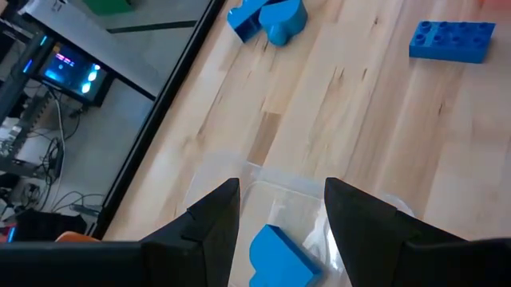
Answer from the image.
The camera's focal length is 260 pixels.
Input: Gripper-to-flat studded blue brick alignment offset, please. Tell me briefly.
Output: Just 179mm to the right and 67mm up.
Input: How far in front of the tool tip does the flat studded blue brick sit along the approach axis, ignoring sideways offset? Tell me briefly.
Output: Estimated 174mm.
